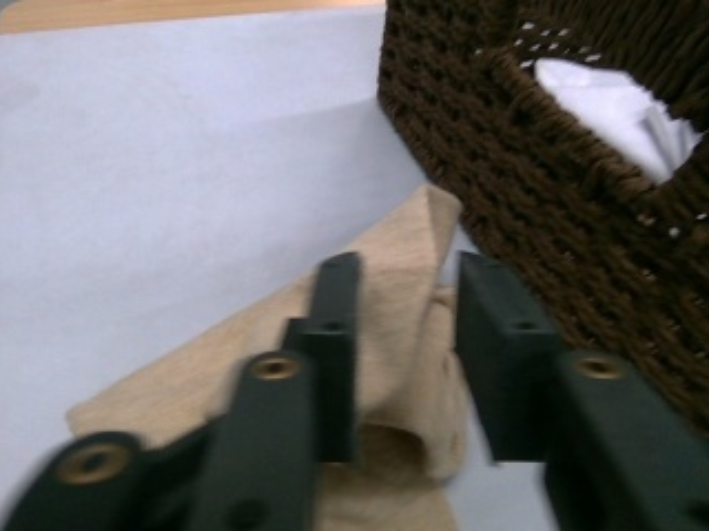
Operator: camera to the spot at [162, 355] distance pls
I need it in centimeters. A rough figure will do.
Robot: 17
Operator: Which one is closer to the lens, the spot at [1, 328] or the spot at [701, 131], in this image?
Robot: spot at [701, 131]
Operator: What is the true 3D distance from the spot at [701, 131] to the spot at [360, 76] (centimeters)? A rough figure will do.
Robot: 21
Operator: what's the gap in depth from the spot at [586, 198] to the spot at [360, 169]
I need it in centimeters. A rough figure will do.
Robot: 9
